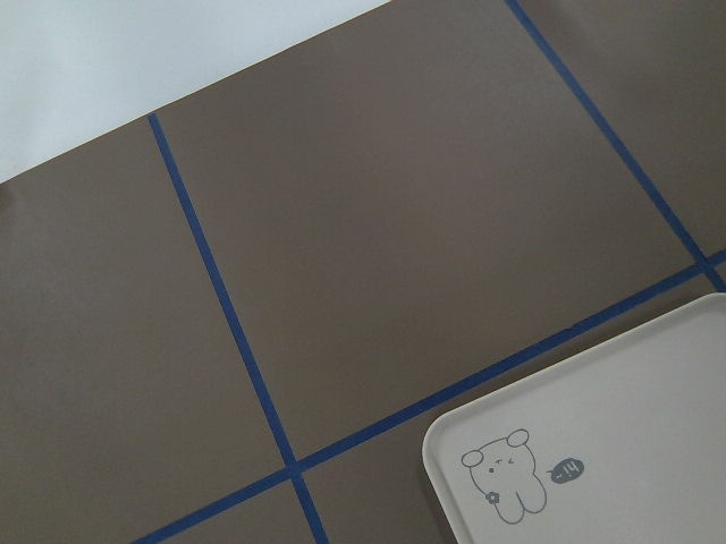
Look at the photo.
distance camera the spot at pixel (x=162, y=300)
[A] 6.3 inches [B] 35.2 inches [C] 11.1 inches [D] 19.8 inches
[D]
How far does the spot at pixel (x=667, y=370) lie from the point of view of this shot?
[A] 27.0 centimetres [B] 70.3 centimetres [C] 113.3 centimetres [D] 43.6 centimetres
[D]
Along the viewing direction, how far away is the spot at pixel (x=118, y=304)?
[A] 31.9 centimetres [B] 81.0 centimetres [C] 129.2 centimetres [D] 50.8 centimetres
[D]
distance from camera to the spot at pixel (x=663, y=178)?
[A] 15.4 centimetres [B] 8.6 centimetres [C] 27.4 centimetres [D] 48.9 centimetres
[D]
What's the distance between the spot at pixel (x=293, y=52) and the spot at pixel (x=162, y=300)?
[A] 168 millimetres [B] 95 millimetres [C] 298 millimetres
[C]
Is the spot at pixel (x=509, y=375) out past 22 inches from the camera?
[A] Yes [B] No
[B]
